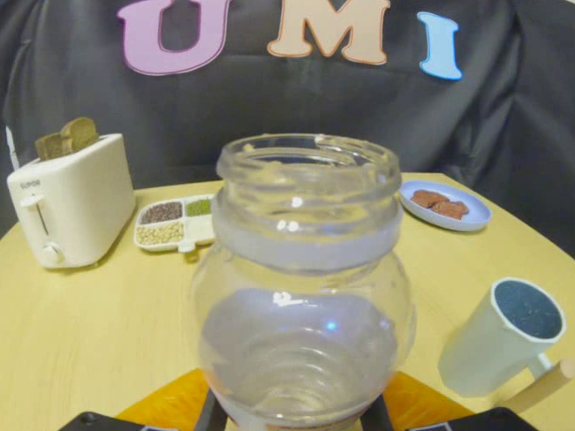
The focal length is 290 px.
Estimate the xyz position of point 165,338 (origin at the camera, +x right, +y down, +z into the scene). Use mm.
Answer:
(-120, 133, 239)

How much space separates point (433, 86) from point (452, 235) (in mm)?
628

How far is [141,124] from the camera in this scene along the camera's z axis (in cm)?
63.1

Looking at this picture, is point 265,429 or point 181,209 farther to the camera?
point 181,209

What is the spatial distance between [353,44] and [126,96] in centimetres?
60.4

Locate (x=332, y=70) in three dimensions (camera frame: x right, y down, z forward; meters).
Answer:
(0.114, -0.451, 0.679)

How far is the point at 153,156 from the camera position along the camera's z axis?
2.230 feet

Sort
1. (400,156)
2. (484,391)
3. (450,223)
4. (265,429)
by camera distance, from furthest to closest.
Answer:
(400,156)
(450,223)
(484,391)
(265,429)

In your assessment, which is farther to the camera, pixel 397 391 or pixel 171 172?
pixel 171 172

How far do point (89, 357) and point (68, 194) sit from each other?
0.210 m

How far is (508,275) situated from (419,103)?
2.203 ft

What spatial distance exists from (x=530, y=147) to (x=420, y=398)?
124.2 centimetres

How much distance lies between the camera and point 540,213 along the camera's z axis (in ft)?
2.681

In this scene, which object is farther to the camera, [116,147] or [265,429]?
[116,147]

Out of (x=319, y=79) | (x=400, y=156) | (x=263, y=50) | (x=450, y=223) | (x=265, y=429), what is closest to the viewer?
(x=265, y=429)

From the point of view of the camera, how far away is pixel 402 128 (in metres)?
0.804

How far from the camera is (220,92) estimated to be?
25.50 inches

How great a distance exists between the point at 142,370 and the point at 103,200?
26.4 cm

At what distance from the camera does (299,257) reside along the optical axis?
0.213ft

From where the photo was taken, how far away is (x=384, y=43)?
2.180 feet

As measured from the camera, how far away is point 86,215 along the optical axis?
0.987 feet

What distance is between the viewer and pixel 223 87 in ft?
2.114

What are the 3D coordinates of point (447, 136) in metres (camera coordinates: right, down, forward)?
(0.534, -0.327, 0.848)
